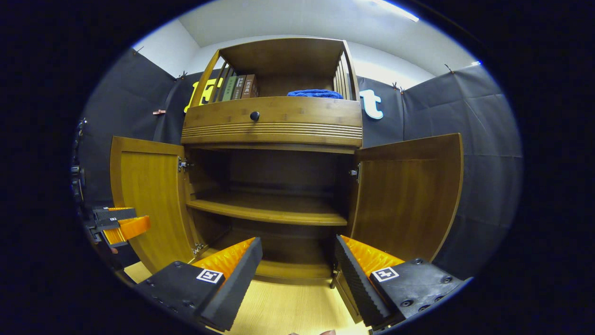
The blue cloth seen at [315, 94] — depth, in centimetres? Answer in JSON. -> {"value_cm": 45.4}
Identify the one closer to the camera: pixel [220, 93] or pixel [385, 107]. Answer in JSON. -> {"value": "pixel [220, 93]"}
what depth is pixel [229, 256] at
(in centimetres) Answer in JSON. -> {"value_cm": 9.4}
What's the distance to pixel [177, 223] from the camera position, in centimetres? Answer in JSON. -> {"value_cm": 37.6}
depth of pixel [384, 246]
(in centimetres) Answer in JSON. -> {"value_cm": 22.3}
